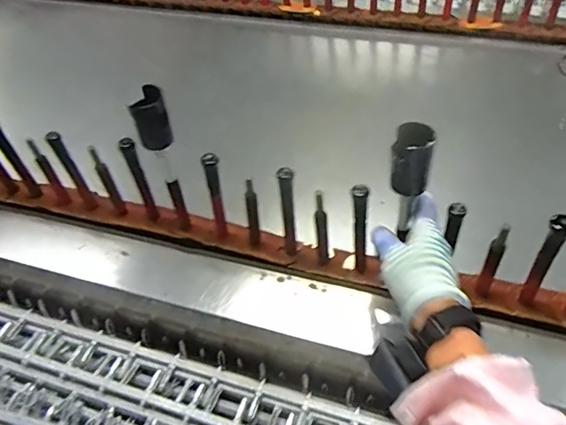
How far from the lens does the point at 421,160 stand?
0.475 m

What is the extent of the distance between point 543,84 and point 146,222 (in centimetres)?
75.3

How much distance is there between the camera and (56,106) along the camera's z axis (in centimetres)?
147.7

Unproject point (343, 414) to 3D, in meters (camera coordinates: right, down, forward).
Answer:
(0.084, 0.277, 0.656)

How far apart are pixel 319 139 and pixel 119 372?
705 mm

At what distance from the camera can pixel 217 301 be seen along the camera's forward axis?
25.78 inches

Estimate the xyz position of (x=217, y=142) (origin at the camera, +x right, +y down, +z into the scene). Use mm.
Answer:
(-158, -168, 1162)

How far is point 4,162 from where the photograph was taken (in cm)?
75.9

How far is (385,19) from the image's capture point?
1041 mm

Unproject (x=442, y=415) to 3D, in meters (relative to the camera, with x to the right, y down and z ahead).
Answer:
(0.116, 0.148, 0.345)

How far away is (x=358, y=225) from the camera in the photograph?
580mm

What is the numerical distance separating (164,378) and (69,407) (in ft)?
0.455

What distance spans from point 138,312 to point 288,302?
28.4cm

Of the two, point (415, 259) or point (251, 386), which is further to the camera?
point (251, 386)

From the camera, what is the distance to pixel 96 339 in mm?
768

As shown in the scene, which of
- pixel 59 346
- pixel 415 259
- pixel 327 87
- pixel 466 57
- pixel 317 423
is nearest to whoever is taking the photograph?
pixel 415 259

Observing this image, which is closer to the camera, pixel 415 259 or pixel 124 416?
pixel 415 259

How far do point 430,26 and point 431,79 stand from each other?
11.4 cm

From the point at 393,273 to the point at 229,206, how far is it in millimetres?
816

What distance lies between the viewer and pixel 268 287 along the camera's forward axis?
0.651 metres

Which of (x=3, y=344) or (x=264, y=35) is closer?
(x=3, y=344)

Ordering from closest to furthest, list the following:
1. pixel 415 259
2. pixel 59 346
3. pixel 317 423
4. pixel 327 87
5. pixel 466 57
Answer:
pixel 415 259 < pixel 317 423 < pixel 59 346 < pixel 466 57 < pixel 327 87

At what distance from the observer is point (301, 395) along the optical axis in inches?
26.76
